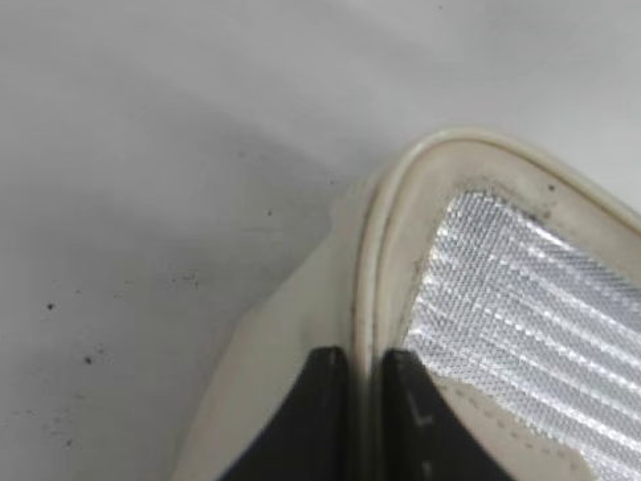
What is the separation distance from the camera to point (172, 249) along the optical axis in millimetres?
275

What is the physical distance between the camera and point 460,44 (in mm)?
341

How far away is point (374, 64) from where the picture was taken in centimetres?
32.4

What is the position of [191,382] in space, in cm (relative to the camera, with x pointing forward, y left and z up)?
(26.4, 5.1, -5.6)

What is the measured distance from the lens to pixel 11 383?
0.814ft

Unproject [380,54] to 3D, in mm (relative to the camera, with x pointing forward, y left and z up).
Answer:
(326, -31, 94)

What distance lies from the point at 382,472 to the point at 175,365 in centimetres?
17.3

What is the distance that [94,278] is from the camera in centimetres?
26.5

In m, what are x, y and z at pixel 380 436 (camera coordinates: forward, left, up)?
(0.106, -0.010, -0.032)

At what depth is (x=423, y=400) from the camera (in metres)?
0.096

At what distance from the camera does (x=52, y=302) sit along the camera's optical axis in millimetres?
259

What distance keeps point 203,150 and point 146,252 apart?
52 millimetres

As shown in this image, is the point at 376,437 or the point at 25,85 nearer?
the point at 376,437

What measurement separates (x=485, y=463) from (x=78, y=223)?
224 millimetres

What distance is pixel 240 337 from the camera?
26.5 centimetres

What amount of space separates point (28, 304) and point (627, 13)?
0.355 meters

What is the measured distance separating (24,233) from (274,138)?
11.1 centimetres

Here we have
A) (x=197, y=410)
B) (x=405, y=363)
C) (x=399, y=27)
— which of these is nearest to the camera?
(x=405, y=363)

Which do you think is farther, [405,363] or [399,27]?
[399,27]

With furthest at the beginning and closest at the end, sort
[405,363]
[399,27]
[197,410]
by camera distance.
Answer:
[399,27] > [197,410] > [405,363]

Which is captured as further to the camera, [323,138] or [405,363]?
[323,138]

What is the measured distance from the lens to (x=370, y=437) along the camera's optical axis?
108mm
